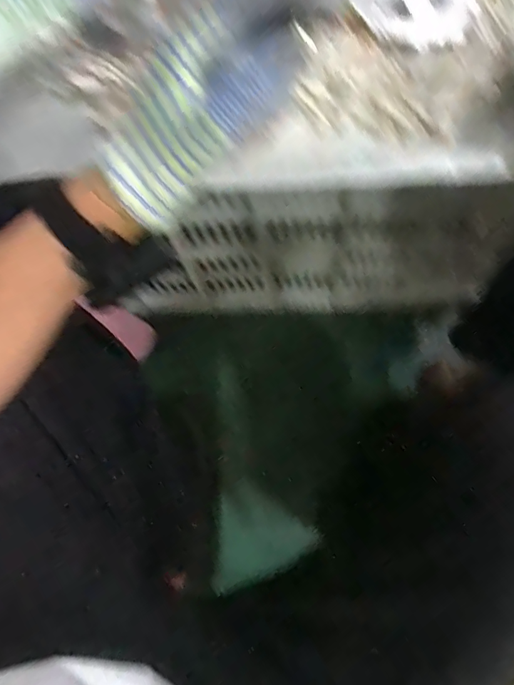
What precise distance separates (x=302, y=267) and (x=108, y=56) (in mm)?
382

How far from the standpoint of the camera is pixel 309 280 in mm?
759

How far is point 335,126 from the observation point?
436 mm

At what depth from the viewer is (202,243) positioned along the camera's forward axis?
1.996 feet

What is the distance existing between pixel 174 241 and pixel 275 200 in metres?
0.158

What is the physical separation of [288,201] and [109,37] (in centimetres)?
23.8

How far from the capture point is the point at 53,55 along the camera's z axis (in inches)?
17.07

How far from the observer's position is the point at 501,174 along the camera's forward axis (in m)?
0.382

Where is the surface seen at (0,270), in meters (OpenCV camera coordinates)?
(-0.153, -0.044, 0.287)

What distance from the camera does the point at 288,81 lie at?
0.410 metres

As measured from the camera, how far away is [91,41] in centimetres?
44.1

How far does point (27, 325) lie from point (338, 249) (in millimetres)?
442

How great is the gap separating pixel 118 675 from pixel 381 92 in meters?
0.510

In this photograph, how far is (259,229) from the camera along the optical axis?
1.879 feet

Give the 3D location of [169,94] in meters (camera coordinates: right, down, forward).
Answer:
(-0.044, -0.131, 0.240)

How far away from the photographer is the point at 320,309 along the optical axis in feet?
2.568

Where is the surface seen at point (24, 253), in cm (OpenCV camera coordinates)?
(-13.9, -5.5, 28.7)

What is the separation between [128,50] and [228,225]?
20.3 centimetres
